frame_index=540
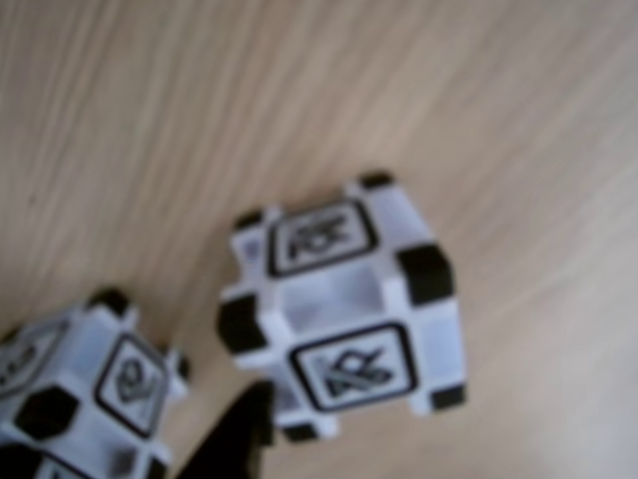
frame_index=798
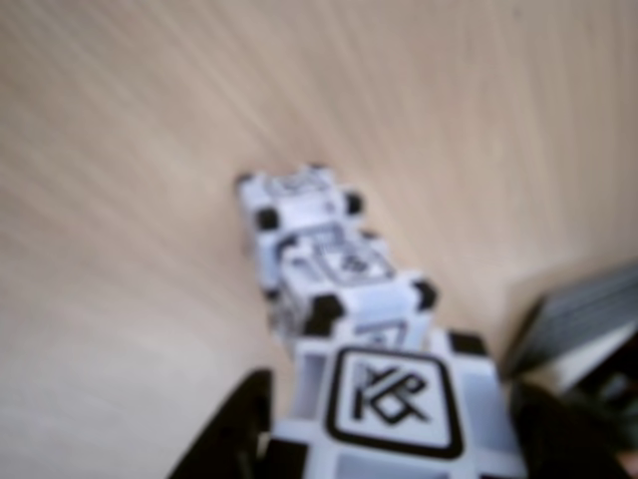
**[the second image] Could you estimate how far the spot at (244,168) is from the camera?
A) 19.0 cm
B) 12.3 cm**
A

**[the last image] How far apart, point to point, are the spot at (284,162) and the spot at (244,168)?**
1.7 cm

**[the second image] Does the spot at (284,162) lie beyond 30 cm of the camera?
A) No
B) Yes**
A

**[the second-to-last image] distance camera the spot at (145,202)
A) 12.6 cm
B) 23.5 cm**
A

